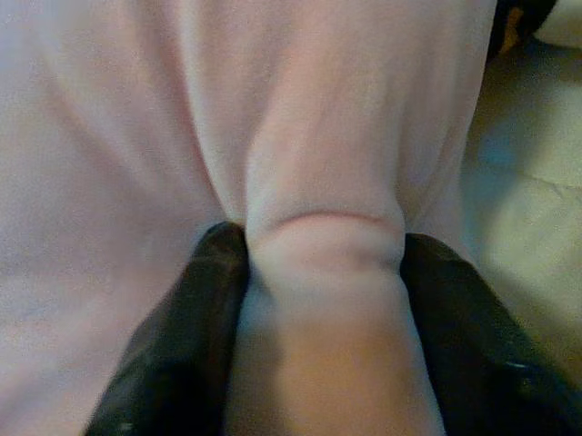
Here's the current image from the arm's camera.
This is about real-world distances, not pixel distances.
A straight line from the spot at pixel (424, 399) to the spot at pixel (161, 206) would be 7.2 centimetres long.
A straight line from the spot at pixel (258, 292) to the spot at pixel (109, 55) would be 5.9 centimetres long.
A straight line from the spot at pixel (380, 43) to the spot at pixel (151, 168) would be 5.8 centimetres long.
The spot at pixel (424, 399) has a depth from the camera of 7.2 centimetres.
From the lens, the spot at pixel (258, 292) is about 7.9 centimetres away.
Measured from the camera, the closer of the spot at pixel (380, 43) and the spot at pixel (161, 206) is the spot at pixel (380, 43).
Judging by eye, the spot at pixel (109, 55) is 7.6 centimetres from the camera.
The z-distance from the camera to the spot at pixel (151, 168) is 8.7 centimetres.
